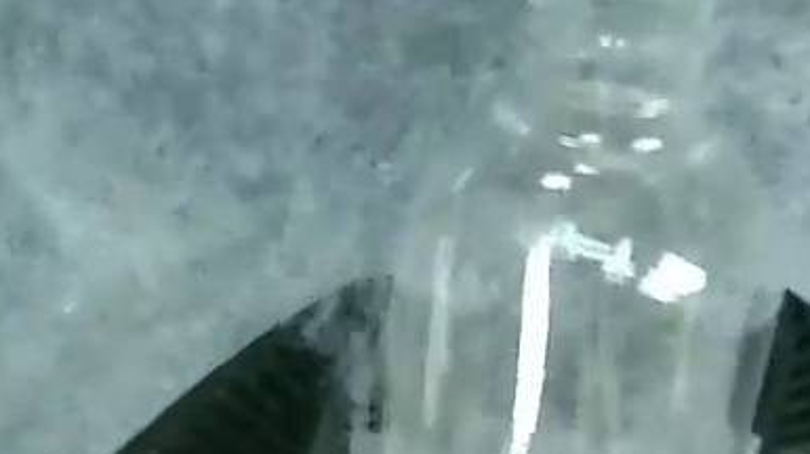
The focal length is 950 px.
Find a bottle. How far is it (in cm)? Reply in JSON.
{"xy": [581, 307], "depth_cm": 11.9}
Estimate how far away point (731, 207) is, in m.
0.118
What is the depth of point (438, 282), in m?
0.120
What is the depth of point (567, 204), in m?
0.115
